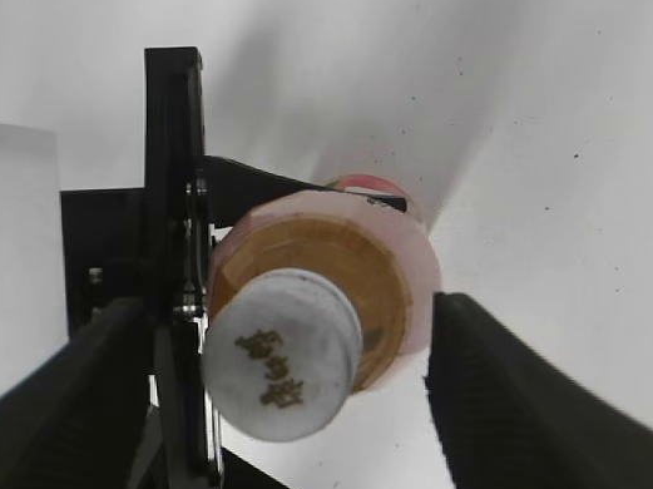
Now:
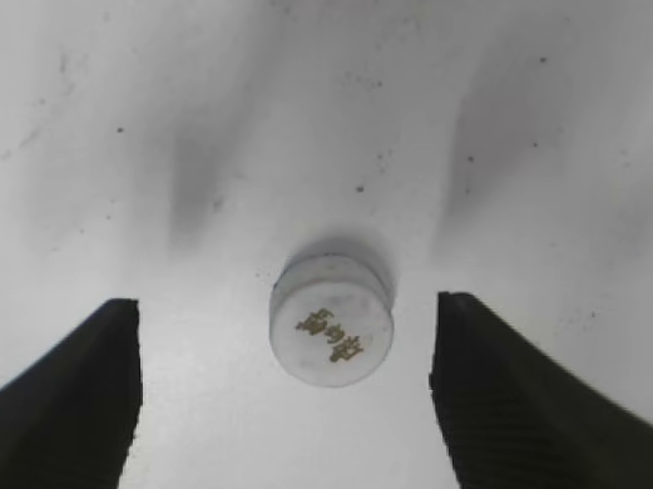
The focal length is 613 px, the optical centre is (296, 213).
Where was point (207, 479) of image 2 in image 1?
out of view
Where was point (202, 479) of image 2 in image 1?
out of view
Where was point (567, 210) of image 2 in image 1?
out of view
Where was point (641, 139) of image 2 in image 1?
out of view
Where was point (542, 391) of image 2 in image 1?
on the gripper
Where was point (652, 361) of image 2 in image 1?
out of view
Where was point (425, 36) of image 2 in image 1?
out of view
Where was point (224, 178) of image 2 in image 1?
out of view
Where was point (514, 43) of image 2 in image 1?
out of view
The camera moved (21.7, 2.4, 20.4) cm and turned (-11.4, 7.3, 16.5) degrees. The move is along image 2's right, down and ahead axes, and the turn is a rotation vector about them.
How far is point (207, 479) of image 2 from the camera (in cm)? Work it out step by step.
Same point in image 1: out of view, so can't triangulate
Depth by eye ≈ 16.5 cm
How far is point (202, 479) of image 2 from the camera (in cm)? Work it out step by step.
Same point in image 1: out of view, so can't triangulate
Depth by eye ≈ 16.5 cm
